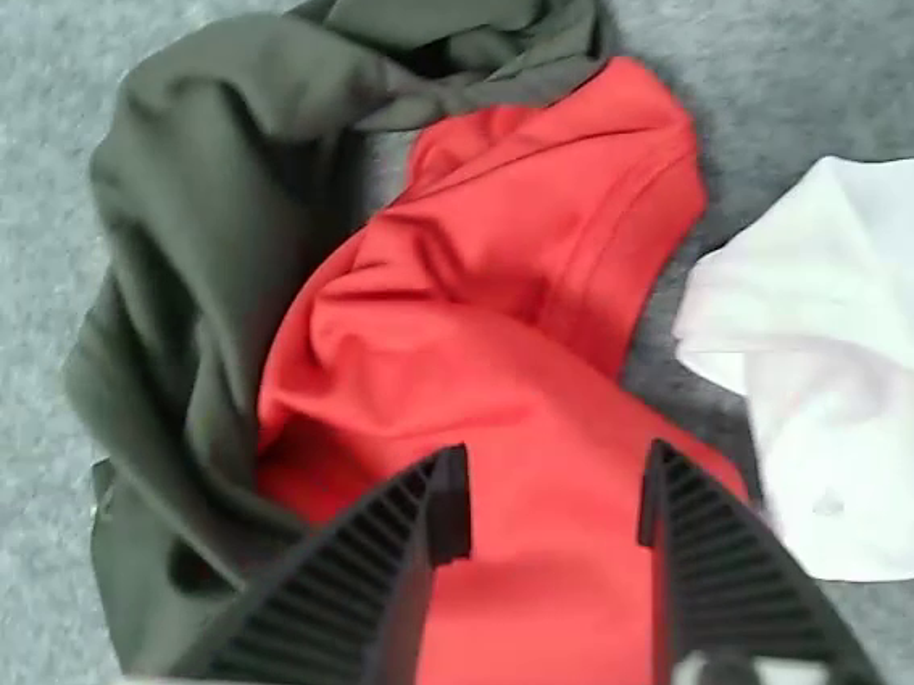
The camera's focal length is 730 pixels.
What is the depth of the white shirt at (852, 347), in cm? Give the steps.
Physical size ~ 11.3 cm
Opposite edges: (852, 161), (852, 581)
Size in the image = 581 - 161 = 420 px
Depth = focal length * physical size / size in the image = 730 * 11.3 / 420 = 19.6 cm
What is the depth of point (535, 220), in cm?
20.2
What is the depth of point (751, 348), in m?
0.20
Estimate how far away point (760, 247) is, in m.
0.20
